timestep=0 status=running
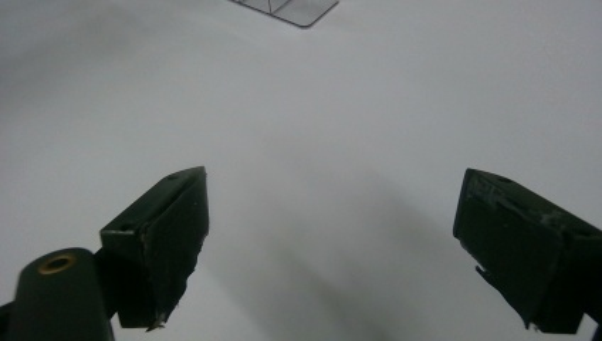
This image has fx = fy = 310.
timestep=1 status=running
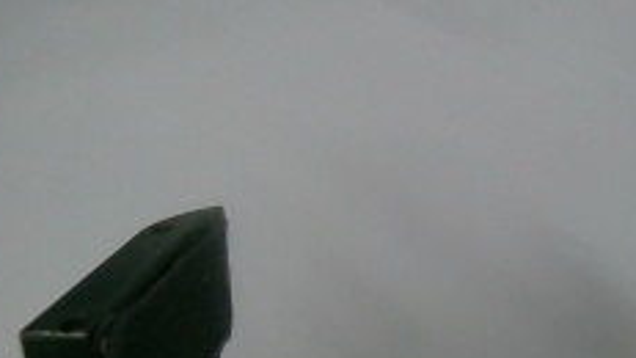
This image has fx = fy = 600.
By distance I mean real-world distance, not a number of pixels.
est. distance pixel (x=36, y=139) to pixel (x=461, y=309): 18.1 cm
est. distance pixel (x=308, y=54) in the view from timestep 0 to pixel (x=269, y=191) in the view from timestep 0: 13.4 cm
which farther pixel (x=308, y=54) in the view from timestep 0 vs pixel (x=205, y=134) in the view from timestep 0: pixel (x=308, y=54) in the view from timestep 0
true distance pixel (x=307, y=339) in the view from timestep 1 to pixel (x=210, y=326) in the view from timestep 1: 10.1 cm
